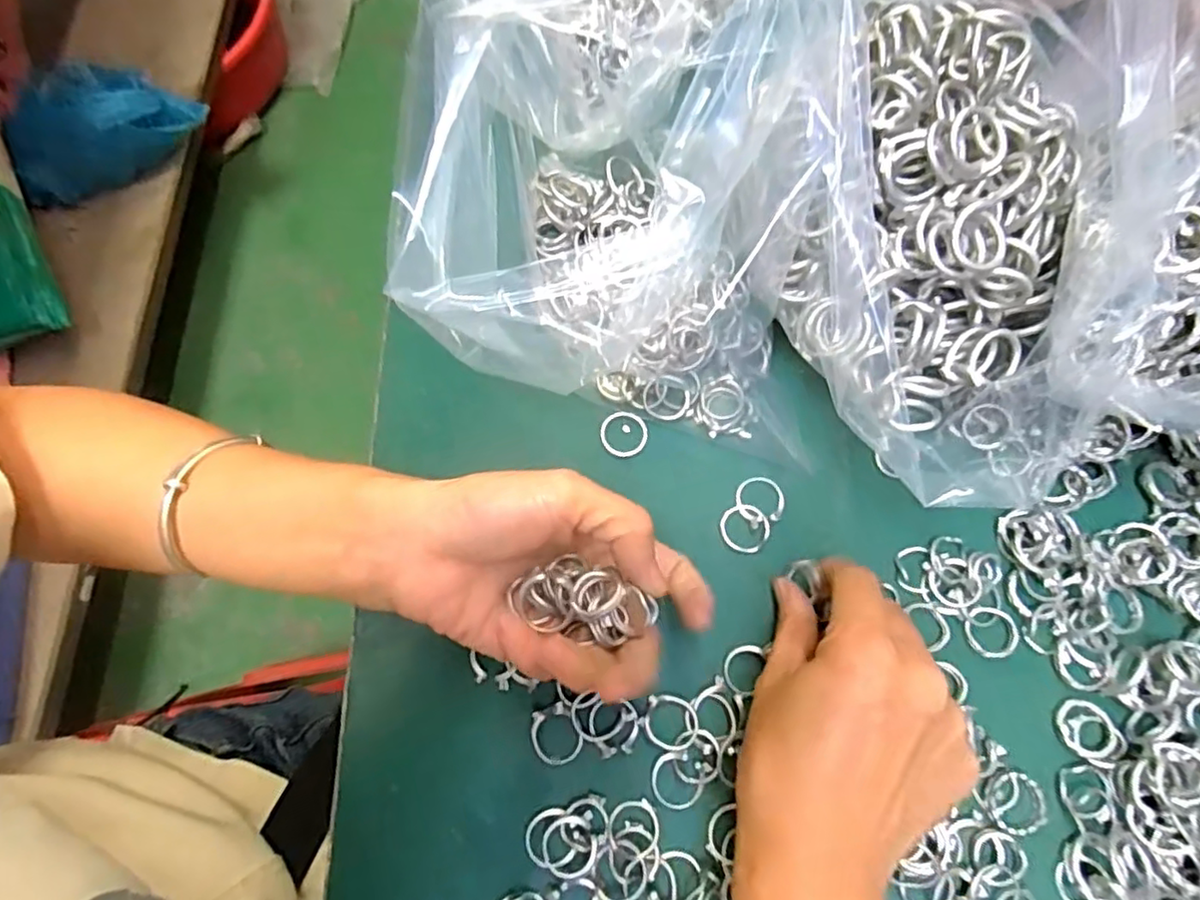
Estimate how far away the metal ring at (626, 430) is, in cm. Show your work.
Edges: (599, 434), (649, 434)
True size ≈ 2.4 cm
Size in pixels = 649 − 599 = 50 px
Focal length ≈ 650 px
Distance = focal length × true size / size in pixels = 650 × 2.4 / 50 = 31.2 cm
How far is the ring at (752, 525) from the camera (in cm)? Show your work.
Edges: (718, 529), (771, 529)
True size ≈ 2.4 cm
Size in pixels = 771 − 718 = 53 px
Distance = focal length × true size / size in pixels = 650 × 2.4 / 53 = 29.4 cm
